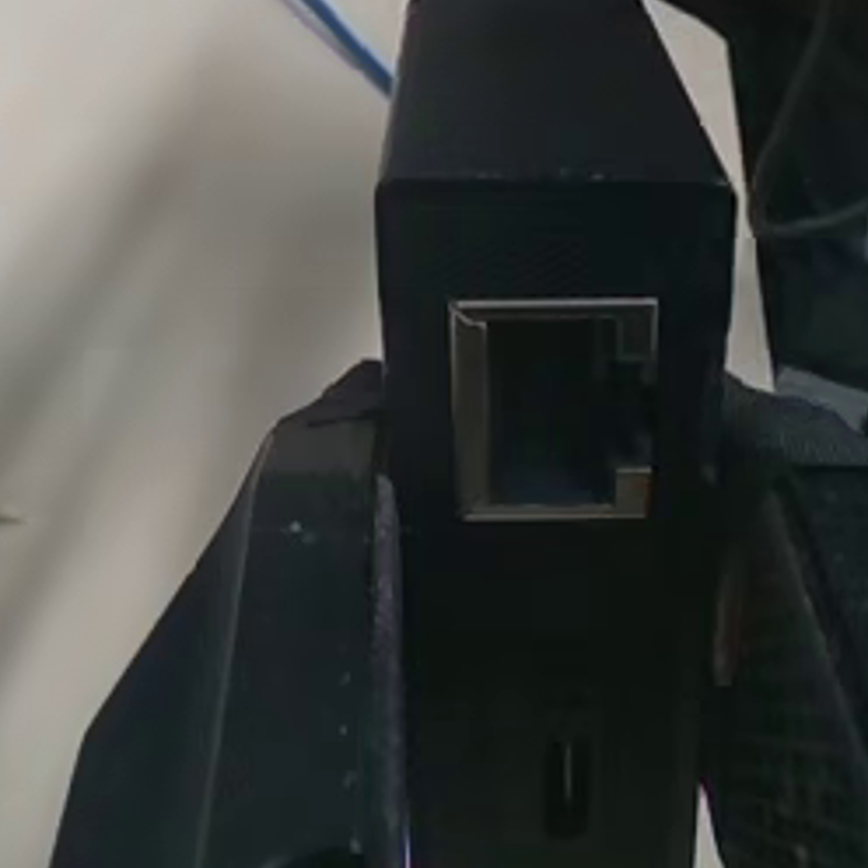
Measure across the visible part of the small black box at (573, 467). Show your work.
True size ≈ 1.8 cm
Edges: (390, 467), (708, 467)
Apparent size = 708 - 390 = 318 px
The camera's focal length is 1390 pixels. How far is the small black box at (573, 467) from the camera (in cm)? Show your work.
Depth = focal length * true size / apparent size = 1390 * 1.8 / 318 = 7.9 cm
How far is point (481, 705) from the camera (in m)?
0.085
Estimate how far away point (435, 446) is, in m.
0.080
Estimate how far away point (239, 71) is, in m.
0.386
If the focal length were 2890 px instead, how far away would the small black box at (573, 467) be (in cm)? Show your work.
Depth = focal length * true size / apparent size = 2890 * 1.8 / 318 = 16.4 cm
